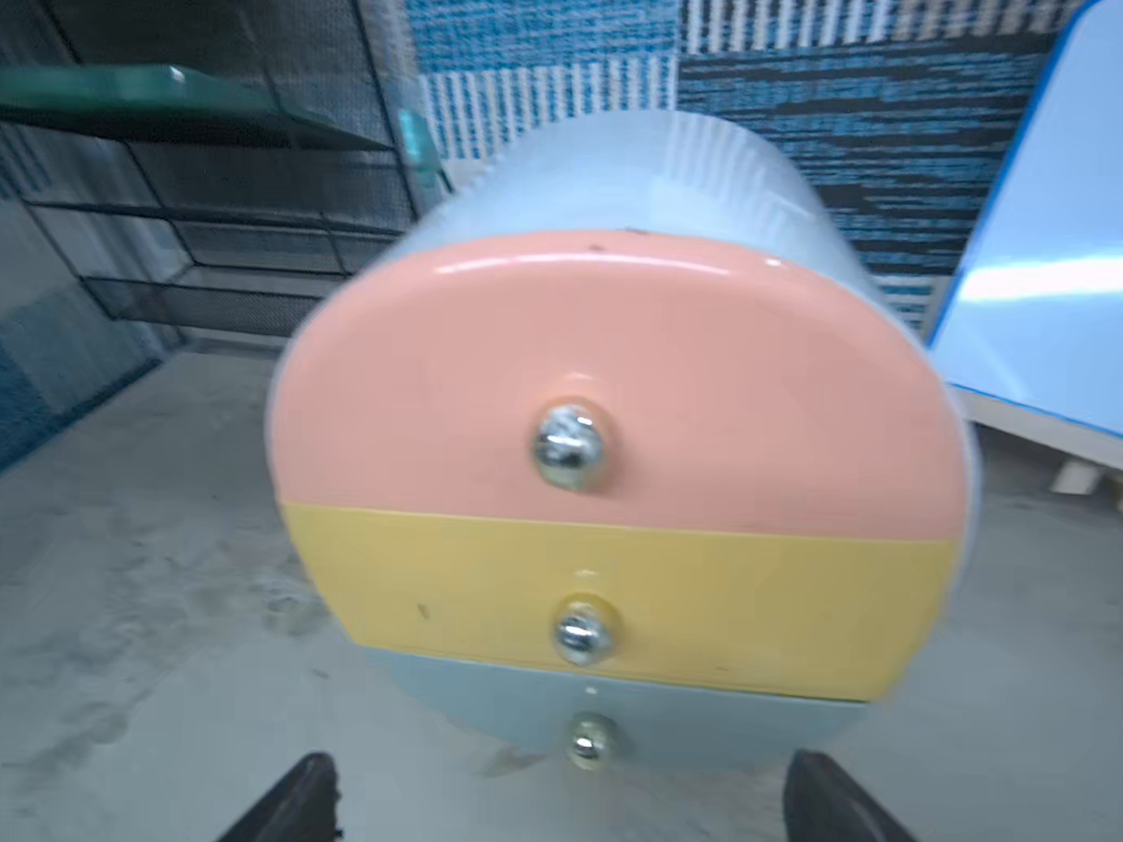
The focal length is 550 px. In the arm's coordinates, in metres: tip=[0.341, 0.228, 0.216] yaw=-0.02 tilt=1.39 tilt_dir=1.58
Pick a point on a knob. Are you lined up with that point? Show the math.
Knob: at (570, 445)
Going straight down, the gripper lands: below the image
Gap right in the image ≈ 0.003 m
Gap up in the image ≈ 0.059 m
Image right, in the arm's axes = (cos(yaw), sin(yaw)) = (cos(-0.02), sin(-0.02)) = (1.000, -0.020)
Image up, in the arm's axes = (-sin(yaw), cos(yaw)) = (0.020, 1.000)
Move = gap right × image right + gap up × image up = 0.003 × (1.000, -0.020) + 0.059 × (0.020, 1.000) = (0.004, 0.059) m
Target = tip + move = (0.341, 0.228) + (0.004, 0.059) = (0.345, 0.287) m
Length of the move = √(0.004² + 0.059²) = 0.059 m
Lined up (within 0.02 m)? 0.059 ≥ 0.02, so no
